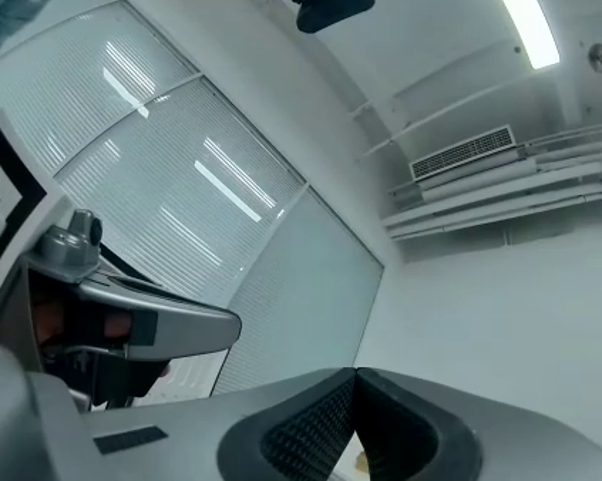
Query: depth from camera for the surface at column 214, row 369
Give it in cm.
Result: Maybe 65.7 centimeters.
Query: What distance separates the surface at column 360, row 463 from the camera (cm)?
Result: About 81.3 centimeters from the camera.
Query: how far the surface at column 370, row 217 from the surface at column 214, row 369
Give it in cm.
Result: ~172.9 centimeters
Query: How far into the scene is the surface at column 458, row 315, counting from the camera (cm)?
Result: Roughly 127.8 centimeters from the viewpoint.
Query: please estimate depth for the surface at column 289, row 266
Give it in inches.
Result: Roughly 54.8 inches.
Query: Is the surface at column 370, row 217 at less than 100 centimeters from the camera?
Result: no
